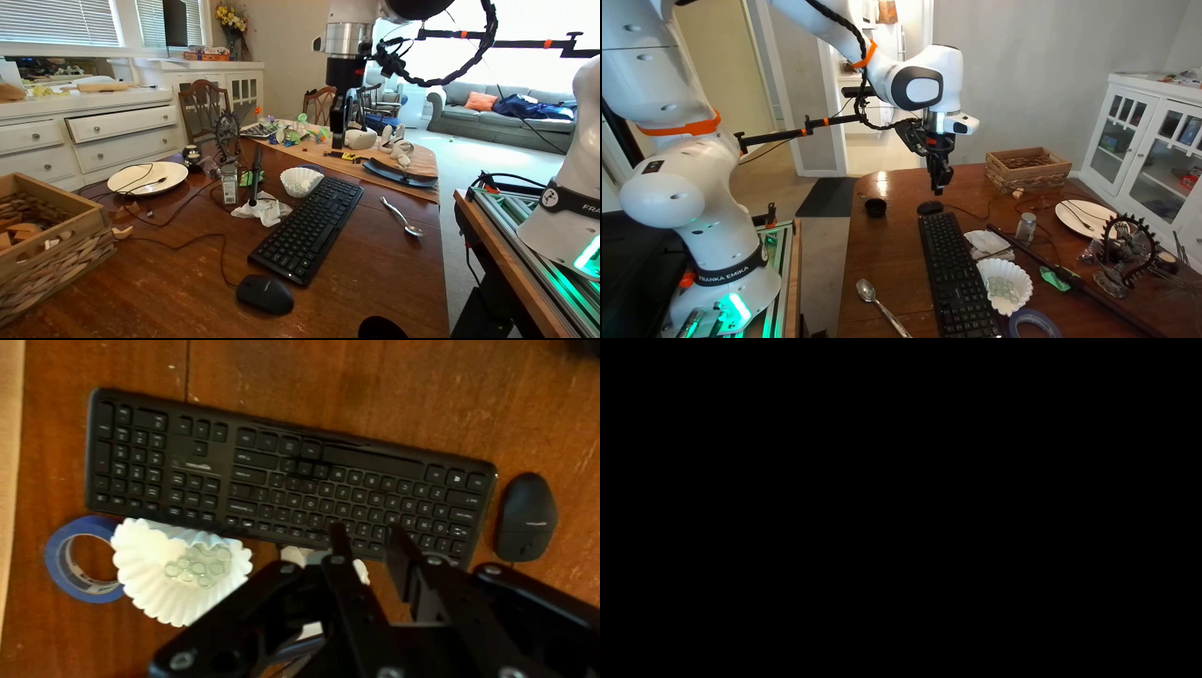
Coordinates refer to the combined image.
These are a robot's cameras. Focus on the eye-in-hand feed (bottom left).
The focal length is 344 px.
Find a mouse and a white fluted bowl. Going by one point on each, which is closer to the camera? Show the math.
Mouse: at (525, 516), depth ~ 38.2 cm
White fluted bowl: at (188, 570), depth ~ 43.5 cm
Depths: 38.2 < 43.5
Answer: mouse
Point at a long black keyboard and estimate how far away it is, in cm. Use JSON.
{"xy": [290, 475], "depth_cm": 38.1}
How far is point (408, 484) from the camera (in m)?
0.38
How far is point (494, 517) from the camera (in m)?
0.41
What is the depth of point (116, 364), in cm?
36.4
